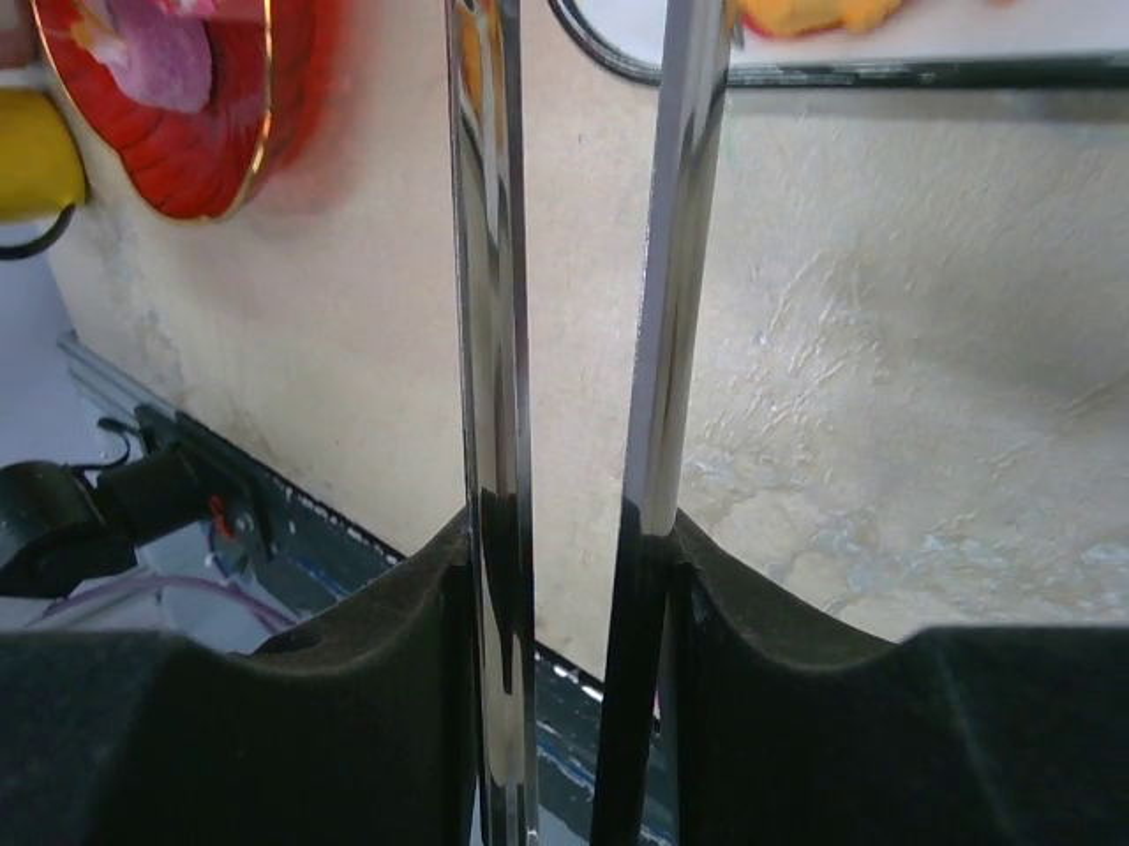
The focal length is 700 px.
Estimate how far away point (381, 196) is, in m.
0.276
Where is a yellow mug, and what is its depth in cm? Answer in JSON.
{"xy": [41, 163], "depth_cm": 45.4}
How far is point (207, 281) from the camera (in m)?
0.417
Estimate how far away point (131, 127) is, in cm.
34.3
